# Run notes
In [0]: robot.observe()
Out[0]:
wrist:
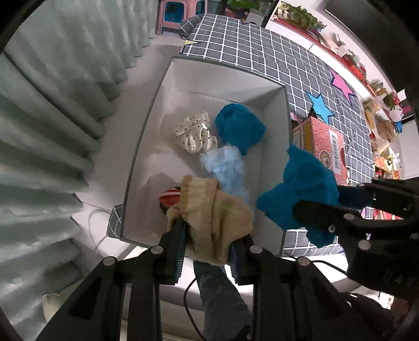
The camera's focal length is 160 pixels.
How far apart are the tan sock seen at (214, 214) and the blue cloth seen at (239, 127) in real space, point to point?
20.2 cm
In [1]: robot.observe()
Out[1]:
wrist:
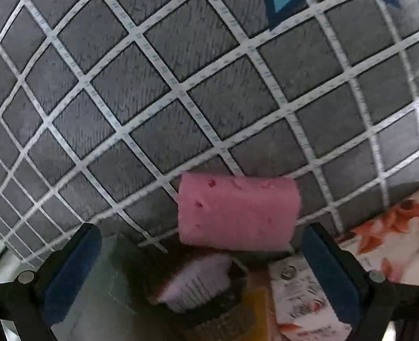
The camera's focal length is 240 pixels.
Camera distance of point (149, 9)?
9.9 cm
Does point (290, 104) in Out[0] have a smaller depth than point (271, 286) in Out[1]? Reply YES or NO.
NO
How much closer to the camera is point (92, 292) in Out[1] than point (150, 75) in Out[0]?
77.5 cm
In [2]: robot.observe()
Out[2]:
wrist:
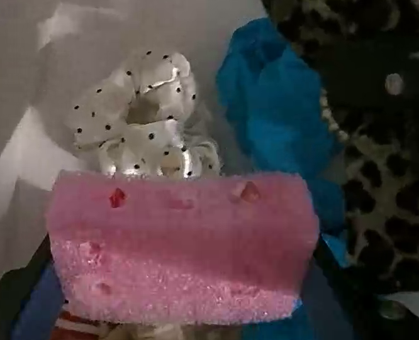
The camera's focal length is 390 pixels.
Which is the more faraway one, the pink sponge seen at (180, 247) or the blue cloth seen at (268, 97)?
the blue cloth
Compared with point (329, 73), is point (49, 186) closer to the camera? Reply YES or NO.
NO
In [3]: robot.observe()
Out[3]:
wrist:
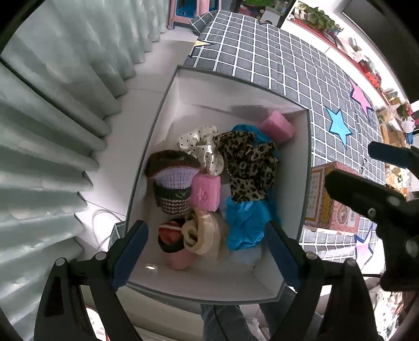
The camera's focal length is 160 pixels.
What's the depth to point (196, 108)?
27.4 cm
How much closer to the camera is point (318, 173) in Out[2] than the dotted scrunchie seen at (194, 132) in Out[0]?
3.7 cm
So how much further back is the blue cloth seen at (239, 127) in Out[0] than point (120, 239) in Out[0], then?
10.2 cm
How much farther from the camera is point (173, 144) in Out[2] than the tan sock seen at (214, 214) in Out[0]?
5.4 cm
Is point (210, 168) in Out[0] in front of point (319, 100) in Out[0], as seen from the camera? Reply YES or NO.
YES
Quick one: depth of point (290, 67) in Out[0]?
38.1 cm
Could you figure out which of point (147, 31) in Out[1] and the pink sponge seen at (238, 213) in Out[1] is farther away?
the pink sponge seen at (238, 213) in Out[1]
